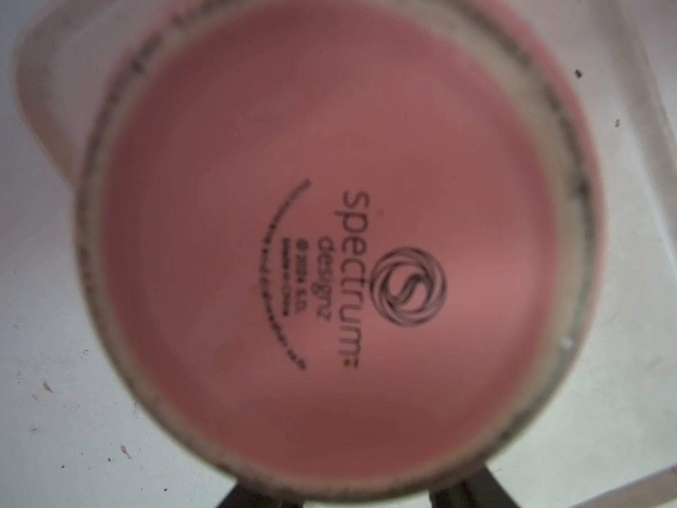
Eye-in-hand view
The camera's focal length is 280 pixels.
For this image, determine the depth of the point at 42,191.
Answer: 17.9 cm
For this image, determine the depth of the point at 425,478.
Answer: 6.3 cm
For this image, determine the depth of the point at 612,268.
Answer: 14.0 cm
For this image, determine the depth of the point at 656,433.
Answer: 15.5 cm
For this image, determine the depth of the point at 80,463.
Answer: 21.9 cm
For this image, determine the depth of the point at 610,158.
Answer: 12.9 cm
